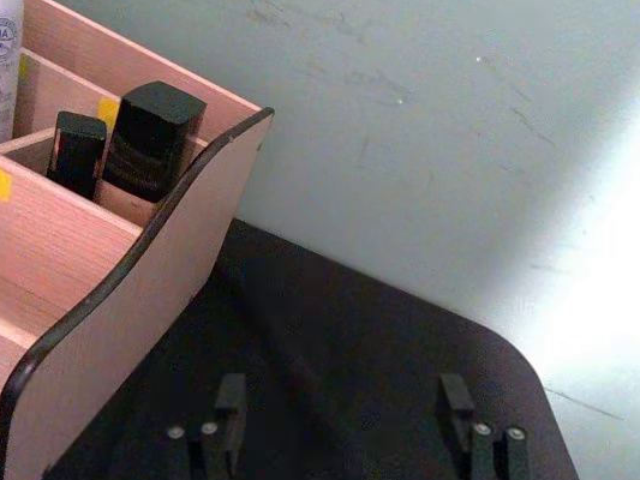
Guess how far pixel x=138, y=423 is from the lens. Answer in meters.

approx. 0.238 m

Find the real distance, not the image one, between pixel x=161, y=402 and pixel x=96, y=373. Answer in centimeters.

approx. 6.1 cm

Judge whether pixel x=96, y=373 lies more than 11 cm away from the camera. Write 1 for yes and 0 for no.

1

